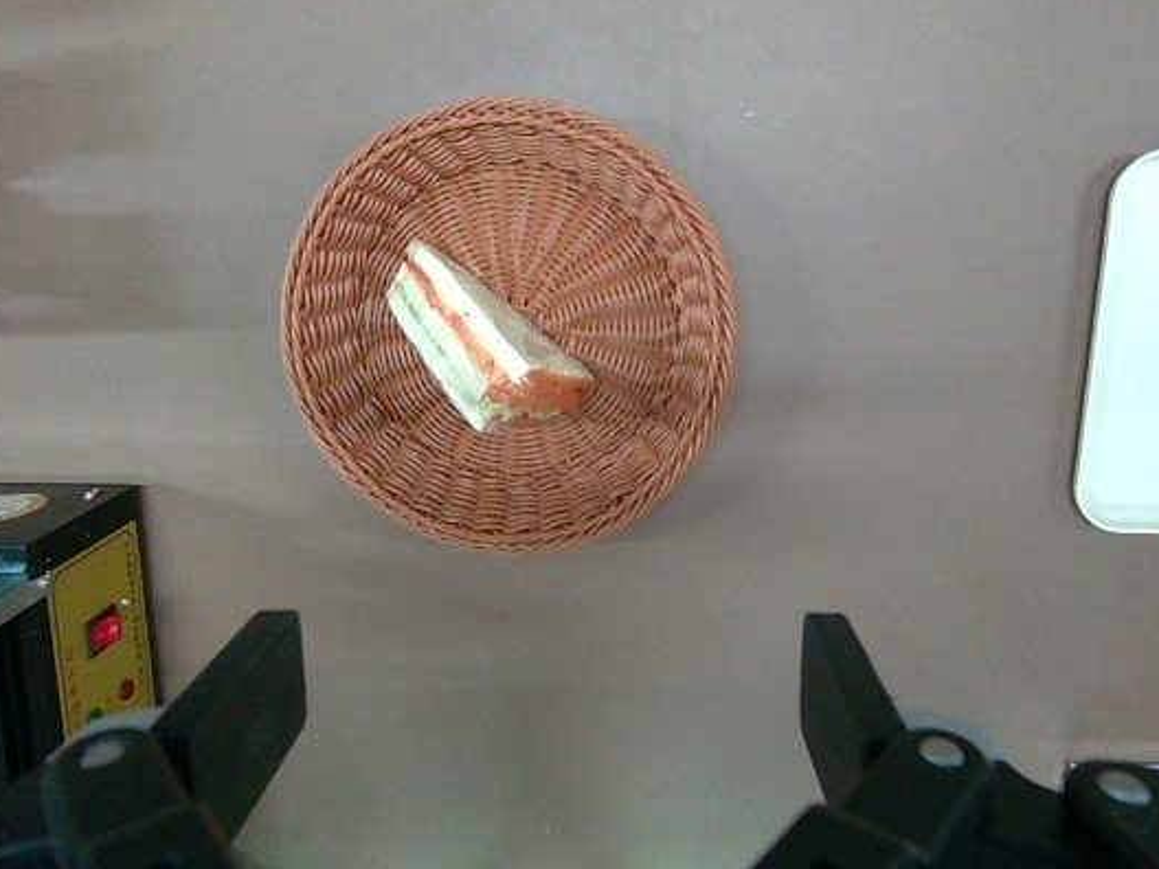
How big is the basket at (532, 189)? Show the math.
True span ≈ 29.2 cm
Opposite edges: (347, 163), (673, 489)
Span in the image = √((673 - 347)² + (489 - 163)²) = 461 px
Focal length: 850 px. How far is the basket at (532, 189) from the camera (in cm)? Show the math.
Depth = focal length · true span / span in the image = 850 · 29.2 / 461 = 53.8 cm
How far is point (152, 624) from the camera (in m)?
0.642
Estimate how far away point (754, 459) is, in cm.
60.7
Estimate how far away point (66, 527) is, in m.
0.548
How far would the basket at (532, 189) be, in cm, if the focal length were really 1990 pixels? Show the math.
Depth = focal length · true span / span in the image = 1990 · 29.2 / 461 = 126.0 cm
